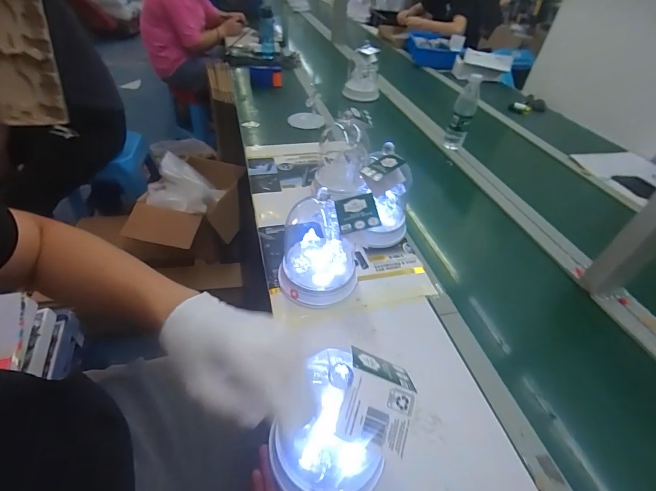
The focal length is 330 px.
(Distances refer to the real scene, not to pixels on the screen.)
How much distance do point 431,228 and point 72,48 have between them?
1431mm

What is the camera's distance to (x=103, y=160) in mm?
1358

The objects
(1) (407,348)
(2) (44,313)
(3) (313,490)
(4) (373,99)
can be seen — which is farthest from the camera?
(4) (373,99)

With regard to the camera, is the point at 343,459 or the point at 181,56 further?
the point at 181,56

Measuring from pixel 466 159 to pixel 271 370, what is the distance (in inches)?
41.37

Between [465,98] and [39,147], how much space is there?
1614 mm

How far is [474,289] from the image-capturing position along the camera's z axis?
115.6cm

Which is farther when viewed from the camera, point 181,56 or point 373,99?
point 181,56

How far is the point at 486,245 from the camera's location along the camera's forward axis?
3.676 feet

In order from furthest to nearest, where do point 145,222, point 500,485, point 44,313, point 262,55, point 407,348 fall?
point 262,55 > point 145,222 > point 44,313 > point 407,348 > point 500,485

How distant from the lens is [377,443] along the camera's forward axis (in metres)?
0.301

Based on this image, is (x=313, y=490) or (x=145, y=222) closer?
(x=313, y=490)

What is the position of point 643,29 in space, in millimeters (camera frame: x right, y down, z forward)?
(1347, -925, 1392)

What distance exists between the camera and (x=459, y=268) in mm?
1223

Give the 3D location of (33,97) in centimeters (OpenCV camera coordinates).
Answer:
(-86.2, -43.5, 95.5)

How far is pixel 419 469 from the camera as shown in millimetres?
436

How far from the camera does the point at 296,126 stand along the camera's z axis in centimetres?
116.3

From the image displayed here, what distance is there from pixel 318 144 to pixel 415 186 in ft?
1.481

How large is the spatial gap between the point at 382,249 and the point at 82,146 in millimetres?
1323

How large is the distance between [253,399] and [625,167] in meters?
1.427

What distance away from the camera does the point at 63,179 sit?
54.46 inches

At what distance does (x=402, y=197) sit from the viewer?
1.306 meters

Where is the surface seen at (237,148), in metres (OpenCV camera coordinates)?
(-0.418, -0.447, 1.502)
